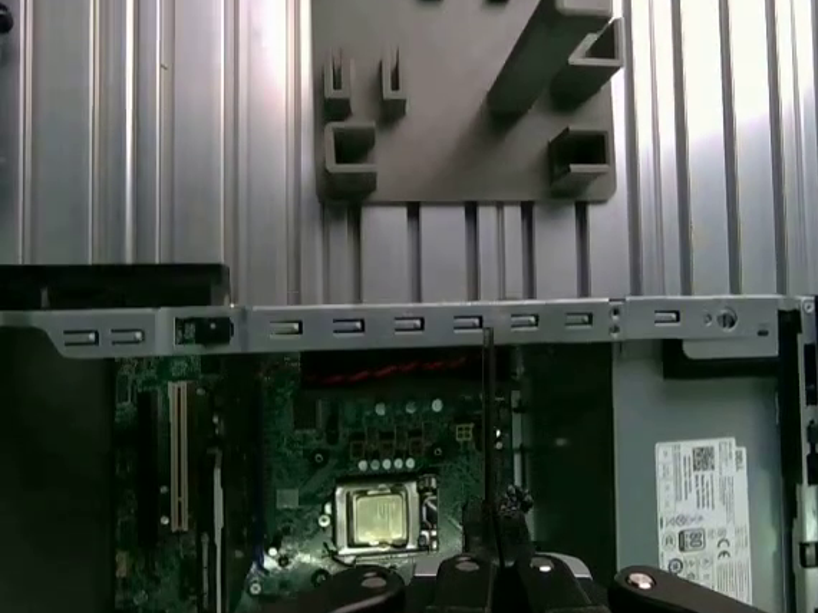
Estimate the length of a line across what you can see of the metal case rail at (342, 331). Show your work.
Physical size ≈ 29.8 cm
Opposite edges: (49, 336), (815, 325)
Size in the image = √((815 - 49)² + (336 - 325)²) = 766 px
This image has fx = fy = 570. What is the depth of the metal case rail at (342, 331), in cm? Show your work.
Depth = focal length × physical size / size in the image = 570 × 29.8 / 766 = 22.2 cm
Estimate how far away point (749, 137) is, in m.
0.427
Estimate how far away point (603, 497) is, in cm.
25.0
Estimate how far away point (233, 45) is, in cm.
37.1
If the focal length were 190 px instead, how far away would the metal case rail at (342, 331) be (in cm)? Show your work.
Depth = focal length × physical size / size in the image = 190 × 29.8 / 766 = 7.4 cm
